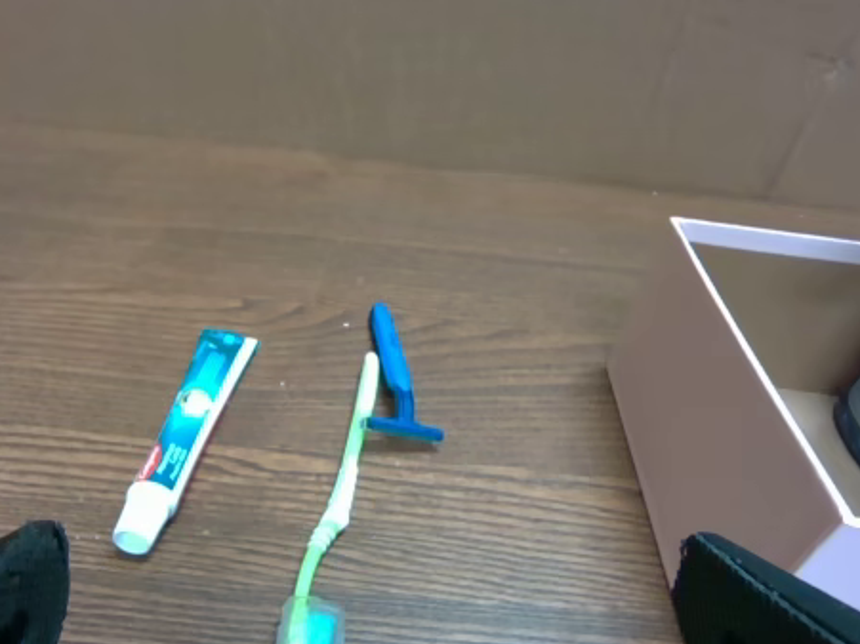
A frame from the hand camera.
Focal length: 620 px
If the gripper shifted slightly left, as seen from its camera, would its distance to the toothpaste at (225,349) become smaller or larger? smaller
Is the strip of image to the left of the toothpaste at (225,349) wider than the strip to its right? no
